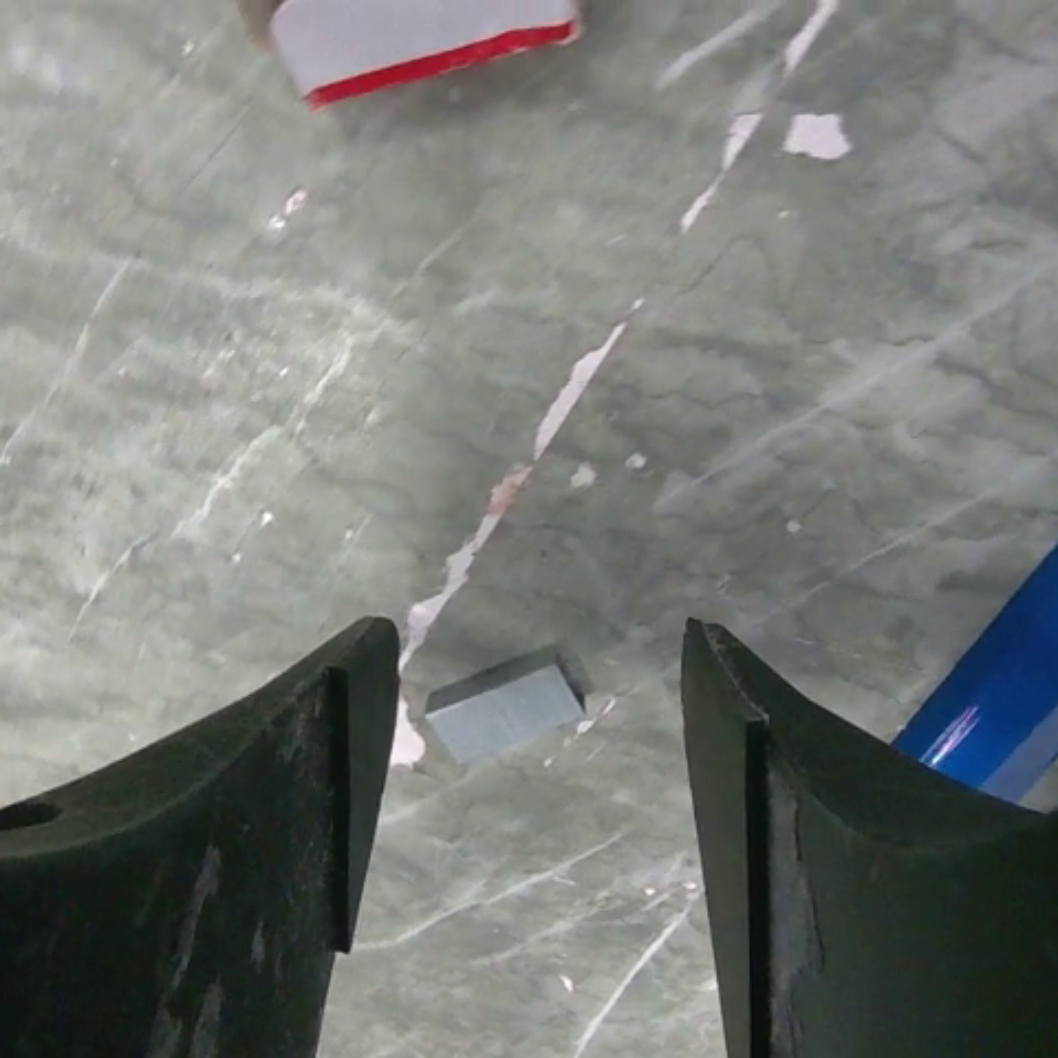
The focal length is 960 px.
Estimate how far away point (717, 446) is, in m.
0.152
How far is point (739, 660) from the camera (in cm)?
12.0
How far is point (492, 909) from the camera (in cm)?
19.9
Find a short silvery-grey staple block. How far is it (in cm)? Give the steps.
Location: (508, 704)
Edge pixels: (437, 735), (572, 679)
Size in pixels = sqrt((572 - 437)^2 + (735 - 679)^2) = 146 px
True size: about 2.7 cm
Distance from the camera = focal length * true size / size in pixels = 960 * 2.7 / 146 = 17.8 cm
